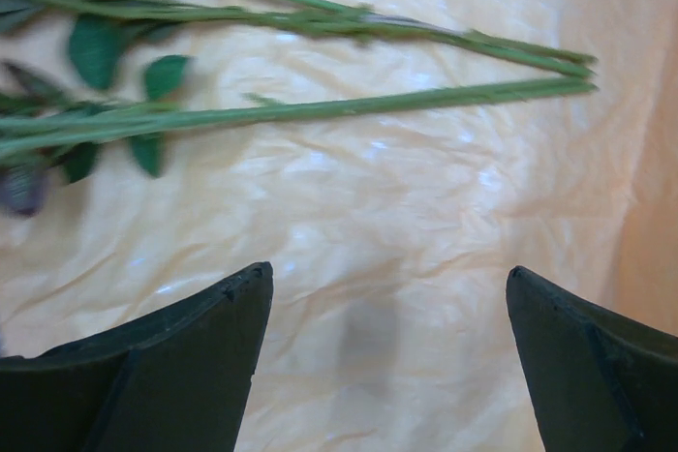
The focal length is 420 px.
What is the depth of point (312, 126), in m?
0.218
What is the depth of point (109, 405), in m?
0.065
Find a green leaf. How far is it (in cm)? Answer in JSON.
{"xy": [167, 69], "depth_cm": 20.1}
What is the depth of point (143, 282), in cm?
19.0
